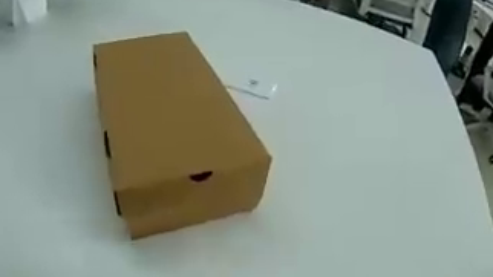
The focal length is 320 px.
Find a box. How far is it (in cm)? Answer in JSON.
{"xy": [189, 161], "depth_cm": 30.7}
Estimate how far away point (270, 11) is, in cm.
86.4
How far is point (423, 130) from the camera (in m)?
0.527
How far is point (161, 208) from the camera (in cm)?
31.4
